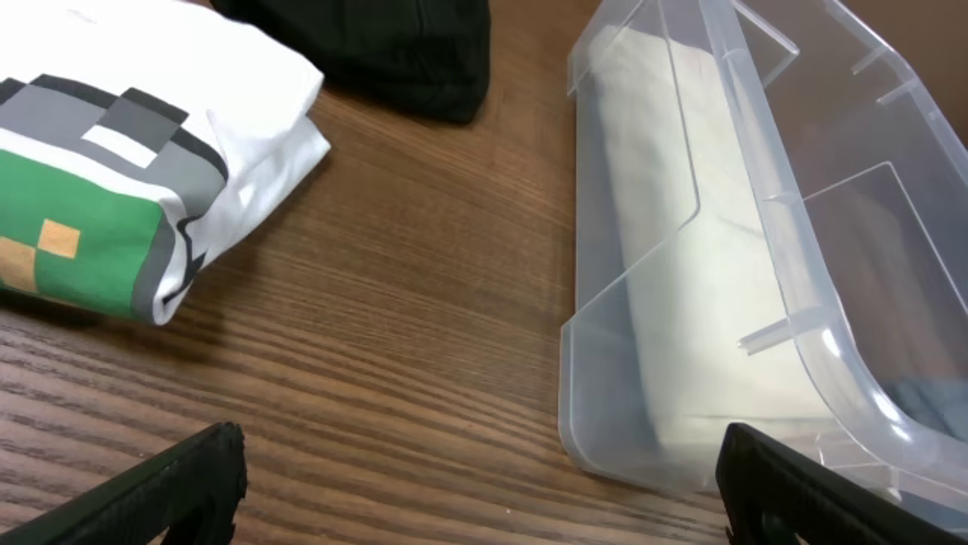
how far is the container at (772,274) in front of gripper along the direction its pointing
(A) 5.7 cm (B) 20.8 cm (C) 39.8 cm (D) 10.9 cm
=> (A) 5.7 cm
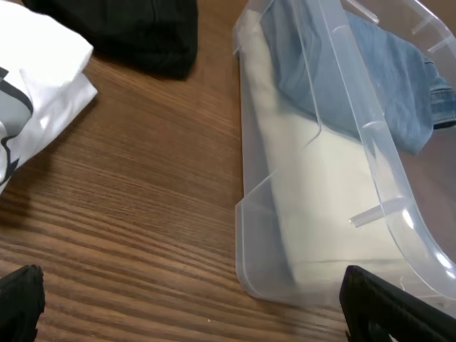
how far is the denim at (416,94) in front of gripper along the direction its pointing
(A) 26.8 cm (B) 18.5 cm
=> (A) 26.8 cm
